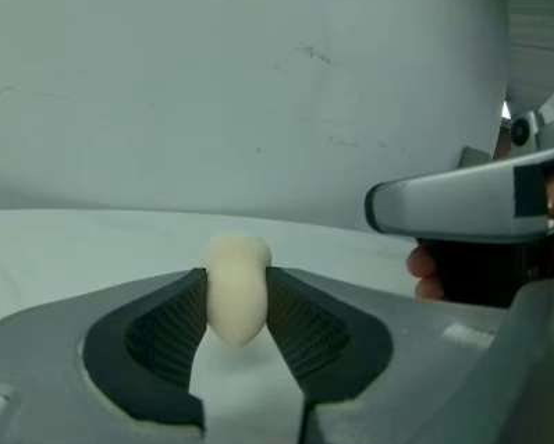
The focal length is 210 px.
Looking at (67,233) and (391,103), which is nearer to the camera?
(67,233)

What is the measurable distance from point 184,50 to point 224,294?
30.5 cm

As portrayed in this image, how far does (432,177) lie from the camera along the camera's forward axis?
0.239ft

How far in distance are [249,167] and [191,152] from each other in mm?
107

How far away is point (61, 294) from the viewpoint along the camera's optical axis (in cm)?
15.6

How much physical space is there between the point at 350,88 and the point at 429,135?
425 millimetres

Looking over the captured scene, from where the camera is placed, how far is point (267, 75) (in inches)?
11.08

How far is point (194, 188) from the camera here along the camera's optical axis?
332 millimetres

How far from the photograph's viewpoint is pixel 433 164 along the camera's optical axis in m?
0.700

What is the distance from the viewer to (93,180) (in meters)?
0.247

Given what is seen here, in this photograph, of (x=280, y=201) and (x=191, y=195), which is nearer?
(x=191, y=195)

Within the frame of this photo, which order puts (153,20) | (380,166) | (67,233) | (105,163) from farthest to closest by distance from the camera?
(380,166) > (105,163) > (67,233) > (153,20)

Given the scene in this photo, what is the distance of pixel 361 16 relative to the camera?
28.7 cm

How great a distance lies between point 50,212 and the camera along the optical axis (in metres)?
0.216

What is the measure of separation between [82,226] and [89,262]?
7.4cm

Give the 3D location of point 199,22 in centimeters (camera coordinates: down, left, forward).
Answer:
(-27.3, 10.1, 19.4)

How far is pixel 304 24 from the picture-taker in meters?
0.256

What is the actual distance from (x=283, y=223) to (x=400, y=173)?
0.431 m

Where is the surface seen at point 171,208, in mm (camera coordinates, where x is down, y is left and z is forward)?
(-18, 177, 331)

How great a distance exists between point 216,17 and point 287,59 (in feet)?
0.439

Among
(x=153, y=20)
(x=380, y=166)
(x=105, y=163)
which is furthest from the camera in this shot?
(x=380, y=166)

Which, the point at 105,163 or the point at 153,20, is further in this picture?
the point at 105,163

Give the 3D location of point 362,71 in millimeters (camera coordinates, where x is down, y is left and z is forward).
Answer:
(-299, -192, 357)
